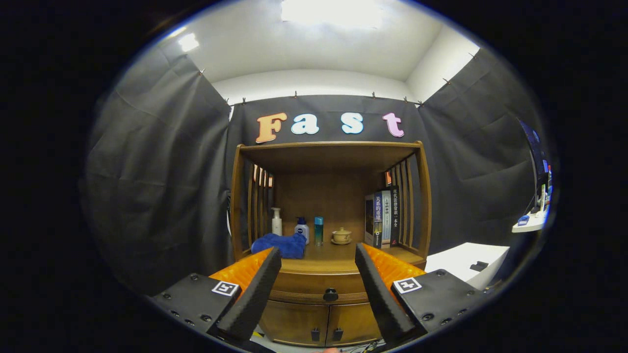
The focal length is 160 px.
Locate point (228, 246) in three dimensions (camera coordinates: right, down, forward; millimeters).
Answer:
(-741, 610, 1090)

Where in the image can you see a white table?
(466,263)

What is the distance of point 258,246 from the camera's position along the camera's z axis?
45.1 cm

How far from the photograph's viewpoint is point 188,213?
0.77 meters

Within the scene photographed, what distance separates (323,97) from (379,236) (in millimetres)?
1517

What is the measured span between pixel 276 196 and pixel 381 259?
0.73 metres

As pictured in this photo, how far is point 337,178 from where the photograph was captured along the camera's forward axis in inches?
31.20

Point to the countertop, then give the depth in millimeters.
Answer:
(328,257), 498 millimeters

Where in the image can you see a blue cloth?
(280, 245)

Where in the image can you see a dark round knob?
(330, 295)

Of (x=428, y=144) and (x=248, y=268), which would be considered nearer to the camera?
(x=248, y=268)

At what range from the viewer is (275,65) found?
174.1cm

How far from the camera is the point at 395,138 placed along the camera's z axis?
4.057ft

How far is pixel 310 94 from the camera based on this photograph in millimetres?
1480

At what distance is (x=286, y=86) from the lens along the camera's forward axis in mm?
1712

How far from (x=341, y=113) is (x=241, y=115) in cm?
100.6

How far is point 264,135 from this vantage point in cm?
131.1

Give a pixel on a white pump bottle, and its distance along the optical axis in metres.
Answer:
(276, 222), 0.673 metres

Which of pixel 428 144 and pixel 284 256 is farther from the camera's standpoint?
pixel 428 144

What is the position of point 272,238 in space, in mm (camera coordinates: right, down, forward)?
(-168, 231, 542)

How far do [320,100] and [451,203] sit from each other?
1659mm

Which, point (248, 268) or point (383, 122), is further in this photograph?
point (383, 122)

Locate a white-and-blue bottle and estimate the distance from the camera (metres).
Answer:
[302, 229], 0.670 metres
